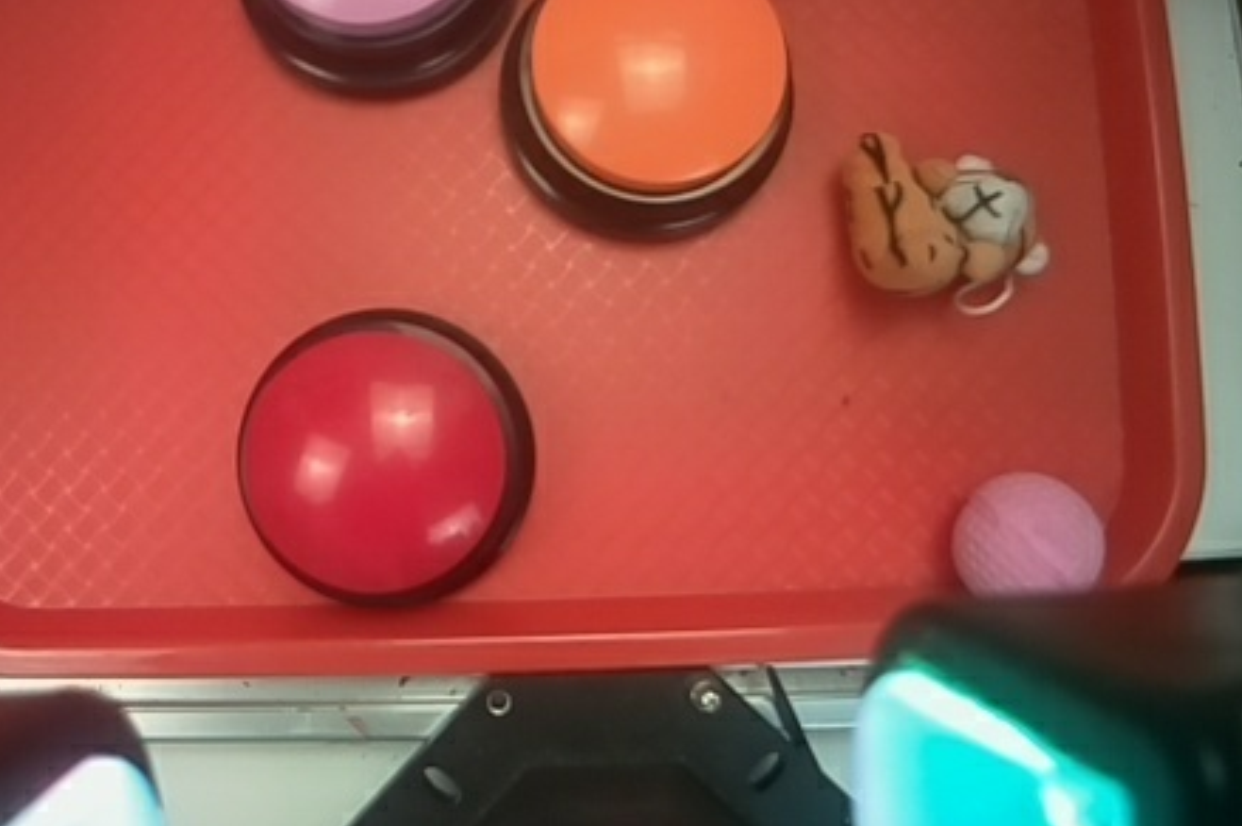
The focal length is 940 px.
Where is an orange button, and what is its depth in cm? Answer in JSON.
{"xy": [660, 74], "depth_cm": 25.6}
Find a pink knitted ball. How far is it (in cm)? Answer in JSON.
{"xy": [1028, 536], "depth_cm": 25.2}
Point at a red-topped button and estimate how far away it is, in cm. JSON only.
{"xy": [380, 456], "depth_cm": 24.9}
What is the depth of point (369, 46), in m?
0.268
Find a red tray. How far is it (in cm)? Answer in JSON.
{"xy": [60, 292], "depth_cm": 28.3}
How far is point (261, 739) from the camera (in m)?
0.278
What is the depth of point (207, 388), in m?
0.282
